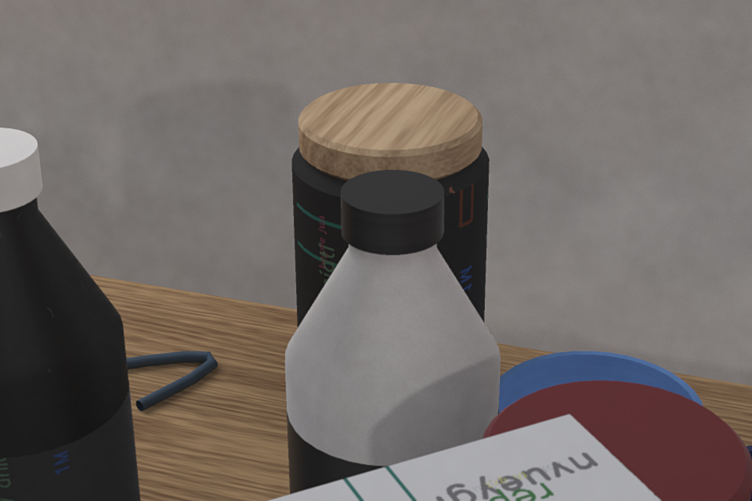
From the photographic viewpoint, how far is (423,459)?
0.265 metres

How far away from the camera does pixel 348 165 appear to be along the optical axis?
0.584 m

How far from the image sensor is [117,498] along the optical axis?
0.454 metres

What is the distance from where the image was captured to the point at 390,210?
1.387 ft

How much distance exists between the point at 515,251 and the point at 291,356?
1.530 feet

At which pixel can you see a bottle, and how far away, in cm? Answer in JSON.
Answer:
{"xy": [387, 343], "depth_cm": 43.1}

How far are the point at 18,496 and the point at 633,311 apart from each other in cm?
53.3

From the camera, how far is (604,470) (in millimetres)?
261

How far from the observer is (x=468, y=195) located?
598 millimetres

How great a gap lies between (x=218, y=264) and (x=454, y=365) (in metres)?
0.560

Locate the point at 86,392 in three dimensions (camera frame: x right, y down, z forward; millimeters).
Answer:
(-83, 41, 429)

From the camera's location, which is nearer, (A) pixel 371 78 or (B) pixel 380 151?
(B) pixel 380 151

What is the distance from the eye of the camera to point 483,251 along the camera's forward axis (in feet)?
2.050

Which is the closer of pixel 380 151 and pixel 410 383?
pixel 410 383

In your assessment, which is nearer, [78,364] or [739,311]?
[78,364]

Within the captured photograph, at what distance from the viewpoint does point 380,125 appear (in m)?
0.600

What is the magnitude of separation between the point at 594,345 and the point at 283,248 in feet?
0.677

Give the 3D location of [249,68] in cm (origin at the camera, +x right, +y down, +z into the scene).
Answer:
(-7.6, -11.0, 90.9)
